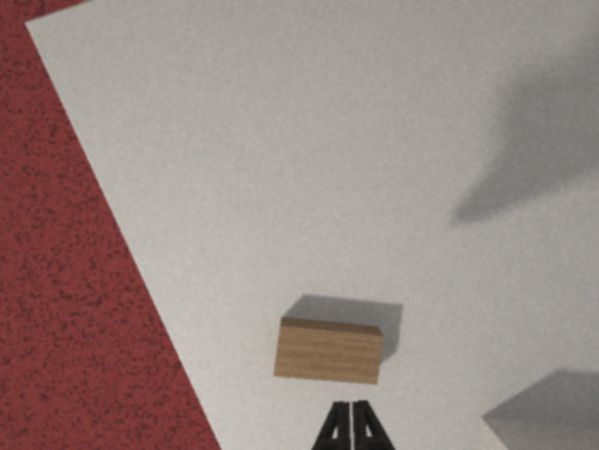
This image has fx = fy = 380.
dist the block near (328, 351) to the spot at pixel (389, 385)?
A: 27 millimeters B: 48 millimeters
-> B
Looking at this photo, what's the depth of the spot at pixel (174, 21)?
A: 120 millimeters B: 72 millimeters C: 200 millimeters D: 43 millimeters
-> C
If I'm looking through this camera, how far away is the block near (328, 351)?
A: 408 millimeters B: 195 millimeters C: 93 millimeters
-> B
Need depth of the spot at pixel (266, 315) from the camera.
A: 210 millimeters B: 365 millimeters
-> A
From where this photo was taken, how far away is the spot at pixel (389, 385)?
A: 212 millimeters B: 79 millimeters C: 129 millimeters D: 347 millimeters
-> A
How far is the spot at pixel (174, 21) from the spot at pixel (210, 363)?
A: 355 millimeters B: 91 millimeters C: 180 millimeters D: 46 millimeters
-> C
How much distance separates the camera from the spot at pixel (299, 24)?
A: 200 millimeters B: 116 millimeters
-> A
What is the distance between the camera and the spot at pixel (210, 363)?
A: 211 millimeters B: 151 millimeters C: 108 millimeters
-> A
